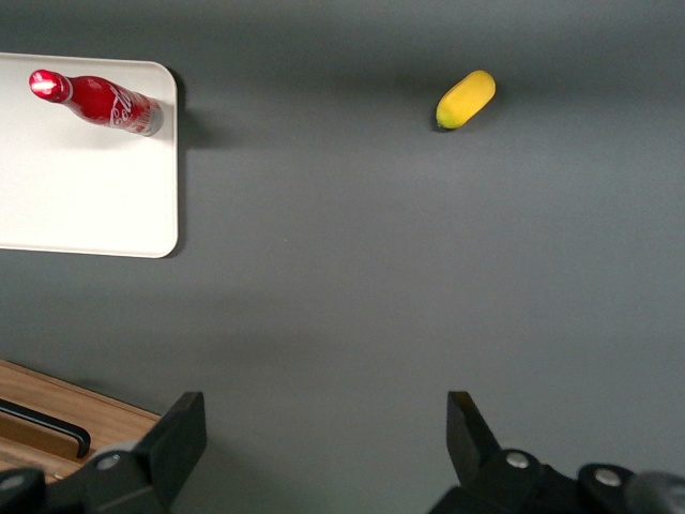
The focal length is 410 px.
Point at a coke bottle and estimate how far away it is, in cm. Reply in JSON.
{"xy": [105, 104], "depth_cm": 44.9}
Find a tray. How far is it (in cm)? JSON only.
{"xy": [87, 187], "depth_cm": 58.2}
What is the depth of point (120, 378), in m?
0.631
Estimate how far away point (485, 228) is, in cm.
58.5
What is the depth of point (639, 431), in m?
0.635
